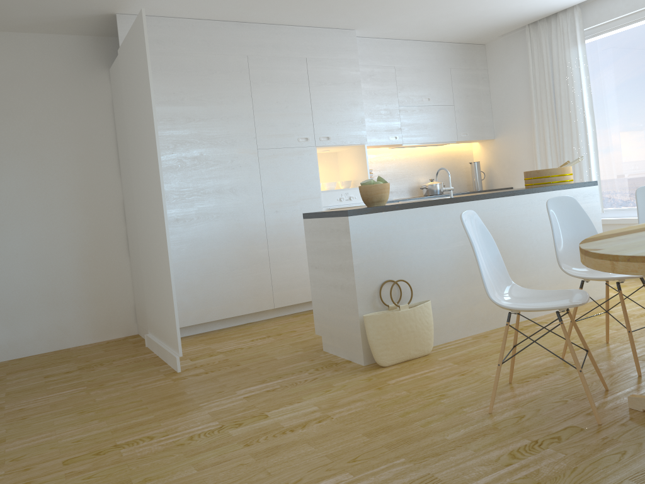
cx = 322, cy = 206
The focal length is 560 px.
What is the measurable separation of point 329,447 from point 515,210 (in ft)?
7.98

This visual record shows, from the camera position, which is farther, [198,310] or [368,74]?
[368,74]

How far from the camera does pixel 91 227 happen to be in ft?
16.1

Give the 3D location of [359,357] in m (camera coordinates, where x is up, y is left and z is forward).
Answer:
(-0.92, -0.23, 3.41)

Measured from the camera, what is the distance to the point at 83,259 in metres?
4.86

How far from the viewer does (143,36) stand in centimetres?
368

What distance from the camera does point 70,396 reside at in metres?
3.40

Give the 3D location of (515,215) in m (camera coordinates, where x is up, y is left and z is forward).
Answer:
(-0.07, -1.41, 4.06)

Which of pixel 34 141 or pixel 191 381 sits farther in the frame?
pixel 34 141

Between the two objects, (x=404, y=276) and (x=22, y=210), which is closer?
(x=404, y=276)

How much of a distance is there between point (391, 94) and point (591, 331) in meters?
3.33

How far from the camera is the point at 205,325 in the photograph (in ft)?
15.9

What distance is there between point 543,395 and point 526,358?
1.94 ft

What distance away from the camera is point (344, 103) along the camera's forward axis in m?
5.51

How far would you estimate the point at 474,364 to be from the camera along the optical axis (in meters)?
3.18

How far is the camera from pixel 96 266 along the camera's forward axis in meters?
4.91

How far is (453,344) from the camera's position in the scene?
143 inches

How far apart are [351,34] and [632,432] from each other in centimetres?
440

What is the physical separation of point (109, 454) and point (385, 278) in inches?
70.7

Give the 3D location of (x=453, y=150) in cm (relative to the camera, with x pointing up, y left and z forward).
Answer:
(70, -163, 696)

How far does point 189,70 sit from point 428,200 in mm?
2414

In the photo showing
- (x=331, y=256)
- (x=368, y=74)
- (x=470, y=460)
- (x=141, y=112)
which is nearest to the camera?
(x=470, y=460)

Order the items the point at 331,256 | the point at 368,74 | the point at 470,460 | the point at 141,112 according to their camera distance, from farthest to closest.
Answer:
the point at 368,74
the point at 141,112
the point at 331,256
the point at 470,460
